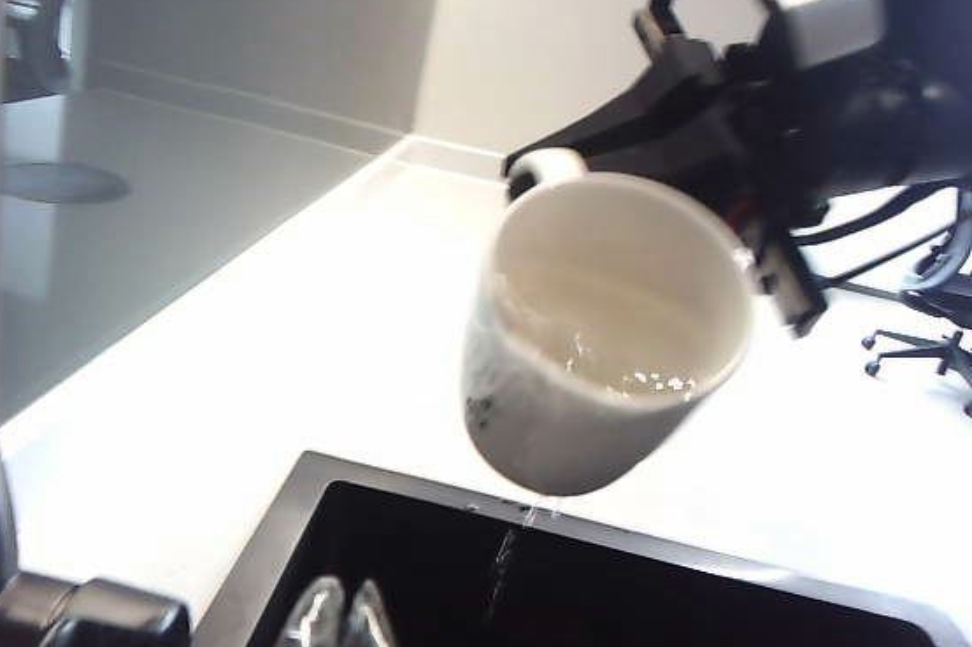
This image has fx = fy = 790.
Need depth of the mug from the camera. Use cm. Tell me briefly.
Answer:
Around 27.1cm.
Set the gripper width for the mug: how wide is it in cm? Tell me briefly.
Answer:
8.3cm wide.
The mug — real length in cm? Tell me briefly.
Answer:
11.7cm end to end.
